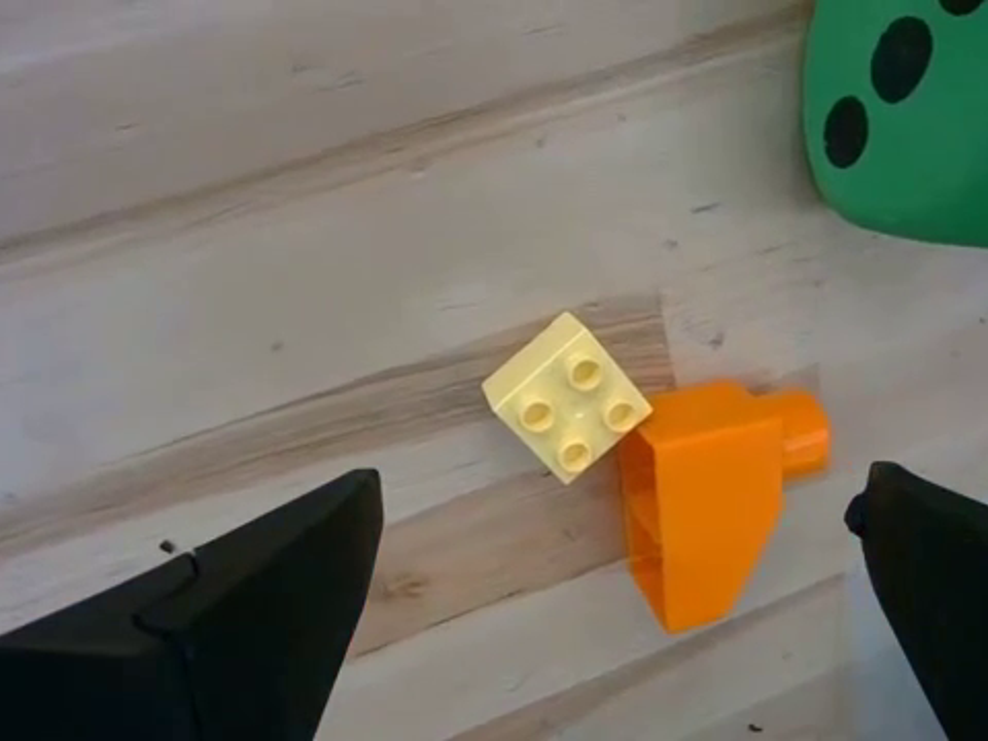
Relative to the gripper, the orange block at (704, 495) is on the right.
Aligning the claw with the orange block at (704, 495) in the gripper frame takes 2.9 cm to the right and 3.5 cm down.
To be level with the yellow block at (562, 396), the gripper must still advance 6.1 cm.
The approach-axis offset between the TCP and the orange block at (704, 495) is 6.0 cm.
